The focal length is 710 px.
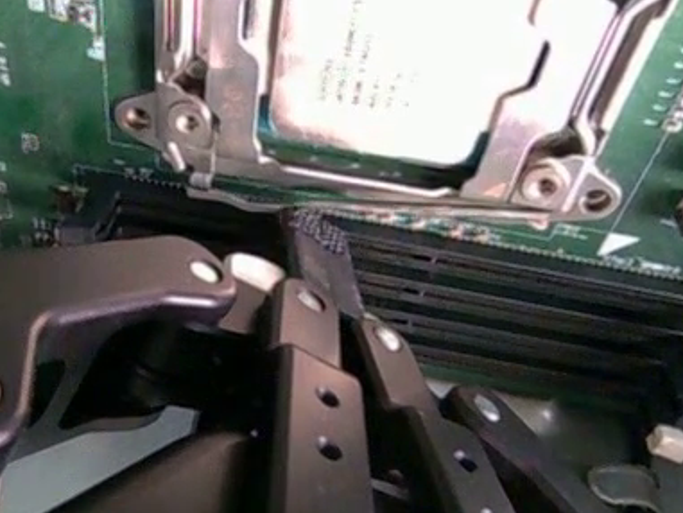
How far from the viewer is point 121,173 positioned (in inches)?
6.11

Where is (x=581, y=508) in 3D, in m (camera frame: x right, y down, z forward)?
(0.035, 0.037, 0.106)

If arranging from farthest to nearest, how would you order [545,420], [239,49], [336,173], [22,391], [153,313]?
[545,420], [336,173], [239,49], [153,313], [22,391]

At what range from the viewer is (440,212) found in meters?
0.152

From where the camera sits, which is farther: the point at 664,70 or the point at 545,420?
the point at 545,420

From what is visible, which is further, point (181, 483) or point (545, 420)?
point (545, 420)

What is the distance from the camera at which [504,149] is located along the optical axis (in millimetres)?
136

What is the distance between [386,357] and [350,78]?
0.049 metres

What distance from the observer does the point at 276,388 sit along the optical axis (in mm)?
92

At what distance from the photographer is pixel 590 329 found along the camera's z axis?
0.545ft

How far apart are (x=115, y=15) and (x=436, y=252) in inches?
3.20

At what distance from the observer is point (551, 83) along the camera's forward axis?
0.128 m

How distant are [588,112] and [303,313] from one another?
0.062 m

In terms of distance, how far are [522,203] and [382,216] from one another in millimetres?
29

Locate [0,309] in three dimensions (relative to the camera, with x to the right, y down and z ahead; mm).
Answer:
(-40, 6, 79)

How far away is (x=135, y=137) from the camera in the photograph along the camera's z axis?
147 millimetres

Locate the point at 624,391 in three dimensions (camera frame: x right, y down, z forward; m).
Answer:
(0.068, 0.033, 0.178)

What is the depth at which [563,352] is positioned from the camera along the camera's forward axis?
0.566ft

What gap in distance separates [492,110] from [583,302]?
5.5 cm

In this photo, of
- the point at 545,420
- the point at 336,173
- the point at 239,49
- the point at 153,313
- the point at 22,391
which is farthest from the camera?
the point at 545,420

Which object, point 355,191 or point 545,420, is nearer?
point 355,191

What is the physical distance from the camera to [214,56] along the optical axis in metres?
0.128

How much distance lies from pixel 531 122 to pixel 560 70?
0.010m
